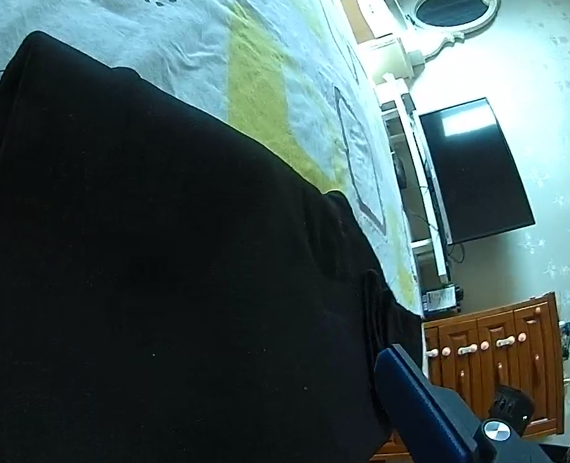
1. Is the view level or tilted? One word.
Tilted
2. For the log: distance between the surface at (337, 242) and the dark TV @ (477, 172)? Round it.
202 centimetres
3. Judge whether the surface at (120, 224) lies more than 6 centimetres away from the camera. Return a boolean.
true
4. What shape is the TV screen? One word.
Rectangular
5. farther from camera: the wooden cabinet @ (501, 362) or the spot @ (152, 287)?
the wooden cabinet
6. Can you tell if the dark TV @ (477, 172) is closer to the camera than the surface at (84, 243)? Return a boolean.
false
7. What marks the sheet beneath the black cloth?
It has a broad yellow stripe and thin dark lines on a pale background.
